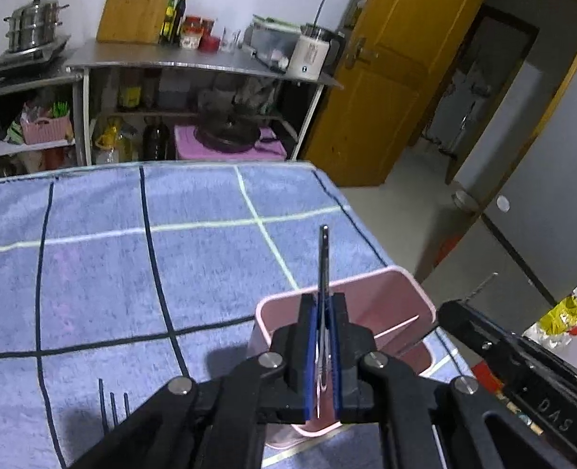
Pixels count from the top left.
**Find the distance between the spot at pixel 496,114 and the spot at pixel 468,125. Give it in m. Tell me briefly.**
Close to 1.24 meters.

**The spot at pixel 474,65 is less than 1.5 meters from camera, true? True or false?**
False.

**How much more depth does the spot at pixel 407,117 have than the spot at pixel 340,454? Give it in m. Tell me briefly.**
Close to 1.47 meters.

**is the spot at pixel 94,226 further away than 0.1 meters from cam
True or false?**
True.

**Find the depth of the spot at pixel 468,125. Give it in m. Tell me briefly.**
3.24 meters or so.

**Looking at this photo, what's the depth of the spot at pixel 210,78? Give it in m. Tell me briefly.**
Looks like 1.30 meters.

